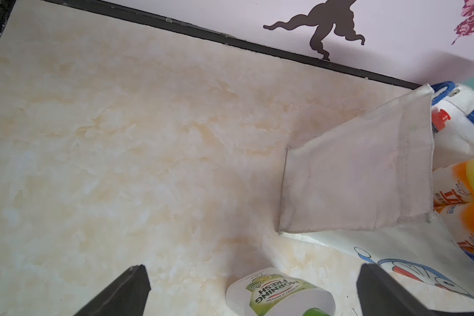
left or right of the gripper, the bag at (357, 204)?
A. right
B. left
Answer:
A.
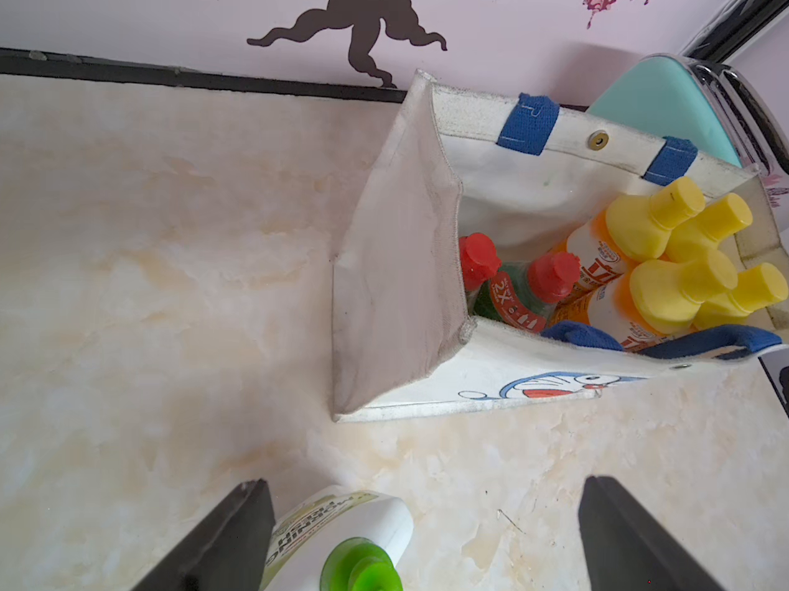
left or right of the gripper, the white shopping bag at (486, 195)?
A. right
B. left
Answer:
A.
